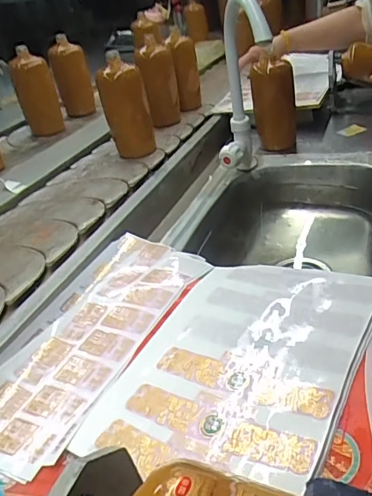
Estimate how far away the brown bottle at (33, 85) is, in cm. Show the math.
Edge pixels: (21, 44), (49, 136)
True span ≈ 21.7 cm
Span in pixels = √((49 - 21)² + (136 - 44)²) = 96 px
Focal length ≈ 460 px
Distance from the camera = focal length · true span / span in pixels = 460 · 21.7 / 96 = 104.0 cm
